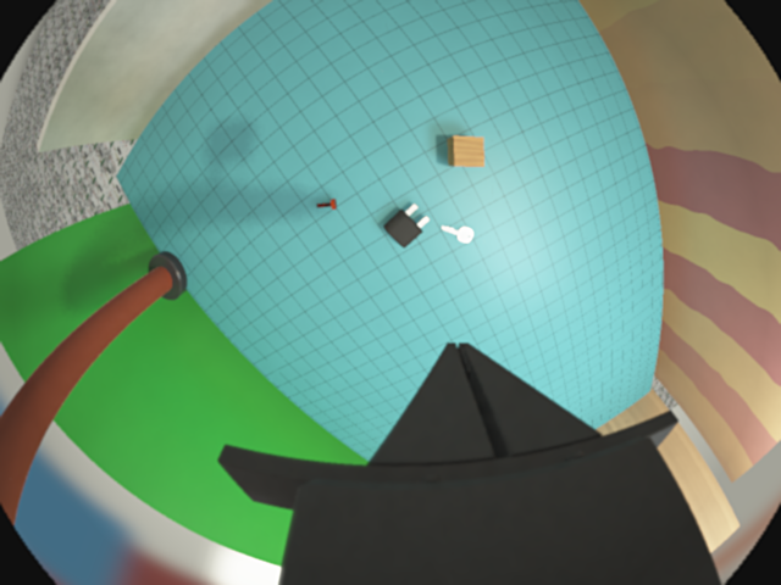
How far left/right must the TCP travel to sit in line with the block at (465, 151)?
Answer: Right by 57 mm
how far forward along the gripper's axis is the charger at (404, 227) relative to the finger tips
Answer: 254 mm
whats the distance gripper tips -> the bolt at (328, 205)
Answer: 289 mm
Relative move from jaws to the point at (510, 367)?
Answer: Right by 198 mm, down by 268 mm, forward by 285 mm
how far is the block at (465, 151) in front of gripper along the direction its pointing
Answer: 242 mm
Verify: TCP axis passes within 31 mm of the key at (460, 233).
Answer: No
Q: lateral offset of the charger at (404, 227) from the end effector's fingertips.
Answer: Left by 12 mm
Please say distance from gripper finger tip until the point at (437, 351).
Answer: 361 mm
